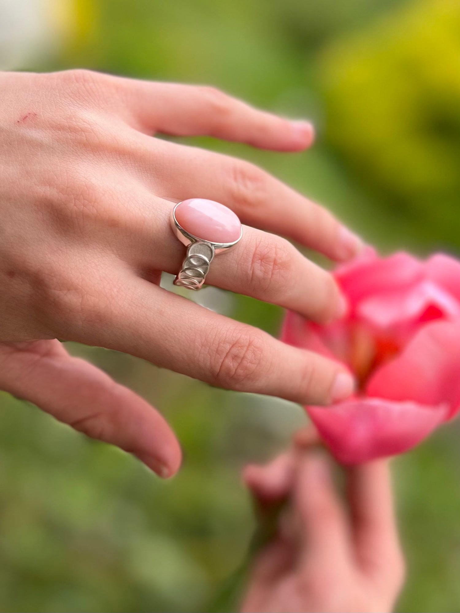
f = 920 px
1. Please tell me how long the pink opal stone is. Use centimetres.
1.8 cm
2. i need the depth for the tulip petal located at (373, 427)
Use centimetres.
26.0 cm
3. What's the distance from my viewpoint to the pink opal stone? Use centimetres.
24.5 cm
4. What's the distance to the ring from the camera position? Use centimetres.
24.5 cm
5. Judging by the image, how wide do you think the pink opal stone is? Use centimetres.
1.1 cm
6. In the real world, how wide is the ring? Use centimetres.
1.7 cm
